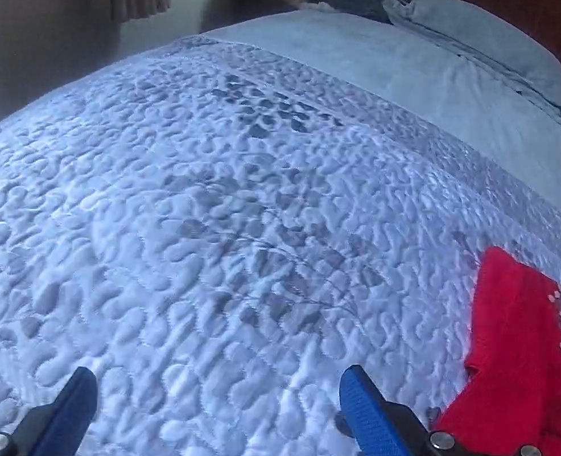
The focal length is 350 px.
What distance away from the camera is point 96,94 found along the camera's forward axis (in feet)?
1.27

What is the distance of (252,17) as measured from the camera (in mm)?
1389

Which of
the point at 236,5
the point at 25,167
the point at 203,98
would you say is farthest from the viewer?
the point at 236,5

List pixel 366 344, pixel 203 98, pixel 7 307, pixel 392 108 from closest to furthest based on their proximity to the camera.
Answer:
1. pixel 7 307
2. pixel 366 344
3. pixel 203 98
4. pixel 392 108

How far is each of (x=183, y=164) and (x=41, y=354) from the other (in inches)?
8.41

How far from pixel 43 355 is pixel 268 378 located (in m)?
0.14

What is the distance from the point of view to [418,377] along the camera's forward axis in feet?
0.73

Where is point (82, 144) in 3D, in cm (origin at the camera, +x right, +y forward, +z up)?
(-19.7, 31.1, 9.2)

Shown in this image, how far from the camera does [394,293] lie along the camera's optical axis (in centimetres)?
27.5

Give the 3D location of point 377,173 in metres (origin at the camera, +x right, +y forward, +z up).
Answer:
(0.112, 0.388, 0.064)

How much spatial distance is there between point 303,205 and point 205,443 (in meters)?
0.22

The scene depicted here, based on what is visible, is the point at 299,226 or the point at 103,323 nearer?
the point at 103,323

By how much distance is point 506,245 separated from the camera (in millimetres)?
378

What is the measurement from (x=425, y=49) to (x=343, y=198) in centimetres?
87.0

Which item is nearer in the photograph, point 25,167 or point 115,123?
point 25,167

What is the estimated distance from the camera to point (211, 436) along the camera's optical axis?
6.29 inches

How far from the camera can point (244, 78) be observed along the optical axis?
49.0cm

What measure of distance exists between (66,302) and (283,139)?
28.3 centimetres

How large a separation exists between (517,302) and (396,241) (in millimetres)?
137

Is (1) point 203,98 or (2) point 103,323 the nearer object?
(2) point 103,323

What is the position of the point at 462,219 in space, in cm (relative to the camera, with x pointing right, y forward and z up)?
(21.8, 37.8, 1.6)

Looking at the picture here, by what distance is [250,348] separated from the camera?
8.08 inches

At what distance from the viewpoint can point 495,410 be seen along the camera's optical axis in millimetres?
200
